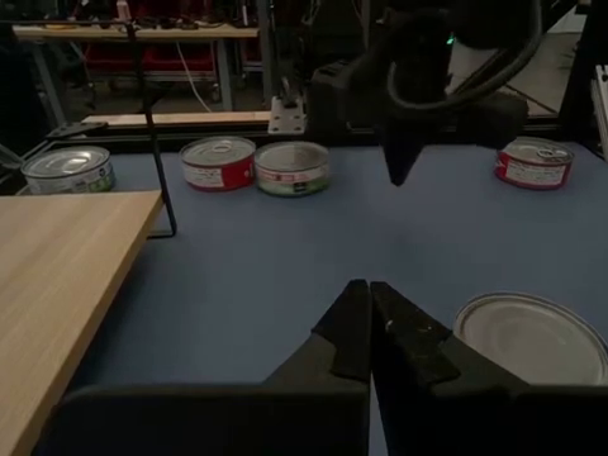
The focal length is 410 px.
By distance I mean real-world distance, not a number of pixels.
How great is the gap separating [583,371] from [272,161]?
34.2 cm

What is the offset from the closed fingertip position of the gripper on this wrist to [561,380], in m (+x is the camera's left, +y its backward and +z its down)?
(-0.119, -0.098, 0.062)

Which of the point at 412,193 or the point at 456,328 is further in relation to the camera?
the point at 412,193

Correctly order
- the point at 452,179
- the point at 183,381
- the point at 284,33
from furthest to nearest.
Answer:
the point at 284,33 → the point at 452,179 → the point at 183,381

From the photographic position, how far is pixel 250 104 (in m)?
3.071

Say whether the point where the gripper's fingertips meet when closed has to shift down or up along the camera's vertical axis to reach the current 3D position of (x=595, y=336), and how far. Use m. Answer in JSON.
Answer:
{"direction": "down", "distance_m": 0.043}

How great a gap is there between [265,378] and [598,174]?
1.543 feet

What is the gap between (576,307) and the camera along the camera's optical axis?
28.8 cm

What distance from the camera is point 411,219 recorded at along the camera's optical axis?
40.0cm

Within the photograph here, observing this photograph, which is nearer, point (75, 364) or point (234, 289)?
point (75, 364)

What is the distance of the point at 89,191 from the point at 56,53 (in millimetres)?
3215

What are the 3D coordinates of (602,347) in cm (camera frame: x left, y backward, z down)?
(-16.8, -21.6, 6.8)

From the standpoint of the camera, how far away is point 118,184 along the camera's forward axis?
487 mm

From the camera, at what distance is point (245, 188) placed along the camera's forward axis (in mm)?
467

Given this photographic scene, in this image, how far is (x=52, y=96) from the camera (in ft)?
9.419

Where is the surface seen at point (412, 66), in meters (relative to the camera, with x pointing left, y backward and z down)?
(-0.079, -0.293, -0.117)

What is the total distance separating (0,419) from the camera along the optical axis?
18.8 centimetres

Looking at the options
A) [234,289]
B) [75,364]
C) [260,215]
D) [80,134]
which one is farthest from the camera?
[80,134]

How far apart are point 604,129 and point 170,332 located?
1.859ft

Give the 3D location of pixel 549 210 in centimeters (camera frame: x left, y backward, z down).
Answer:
(-25.4, -40.5, -1.8)

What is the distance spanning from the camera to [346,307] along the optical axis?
0.281 feet

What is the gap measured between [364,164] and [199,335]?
313 millimetres

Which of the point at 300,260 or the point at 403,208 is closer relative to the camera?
the point at 300,260

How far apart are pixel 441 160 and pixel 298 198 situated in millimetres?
206

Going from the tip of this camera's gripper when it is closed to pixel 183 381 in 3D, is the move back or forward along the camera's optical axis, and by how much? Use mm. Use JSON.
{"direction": "forward", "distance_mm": 144}

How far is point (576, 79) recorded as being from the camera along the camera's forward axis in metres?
0.532

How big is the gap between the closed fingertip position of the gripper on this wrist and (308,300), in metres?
0.204
